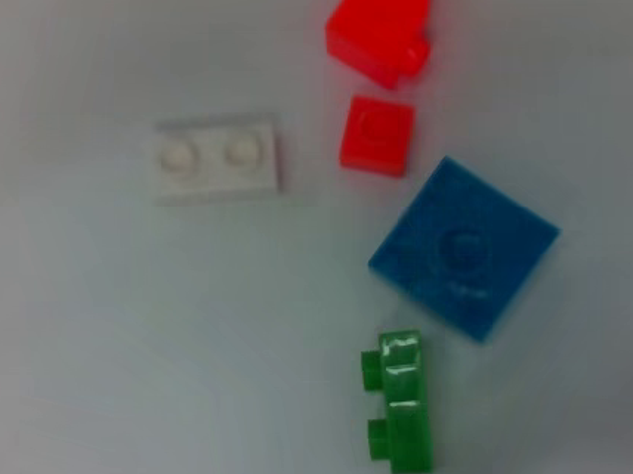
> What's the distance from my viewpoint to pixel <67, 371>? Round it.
21 centimeters
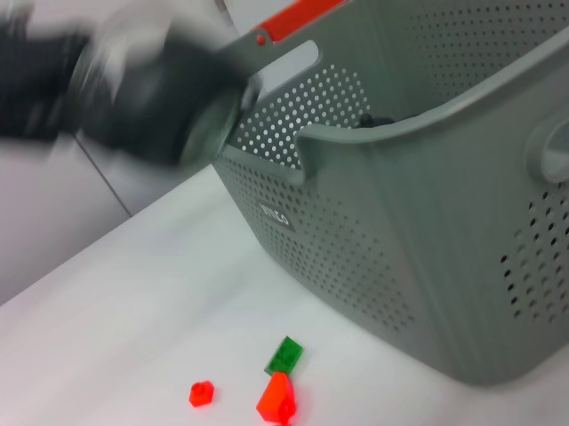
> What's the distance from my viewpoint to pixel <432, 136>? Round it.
22 centimeters
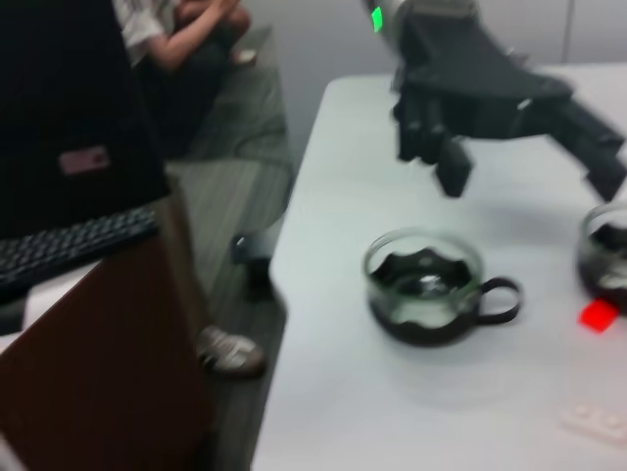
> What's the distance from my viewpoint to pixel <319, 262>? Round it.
46 centimeters
